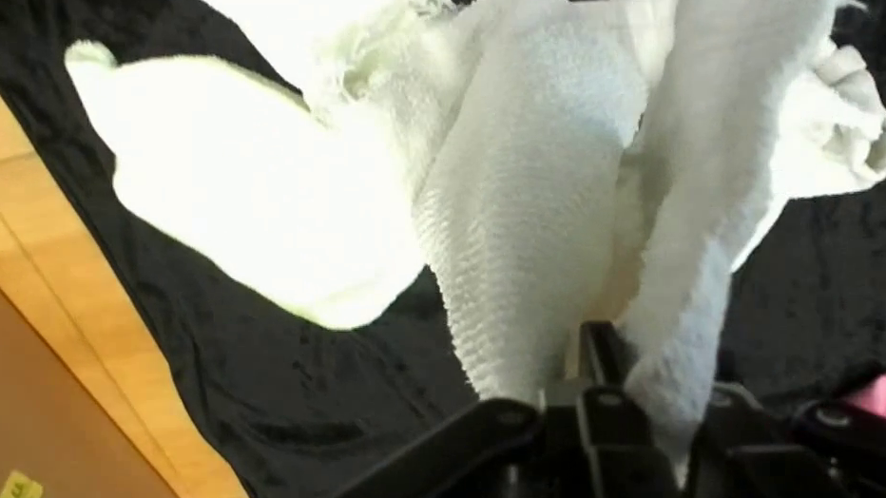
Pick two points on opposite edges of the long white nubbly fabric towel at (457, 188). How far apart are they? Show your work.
True size ~ 41.8 cm
Edges: (117, 188), (866, 188)
Apparent size = 866 - 117 = 749 px
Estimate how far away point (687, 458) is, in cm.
12.4
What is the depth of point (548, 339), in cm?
16.6
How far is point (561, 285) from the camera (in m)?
0.169
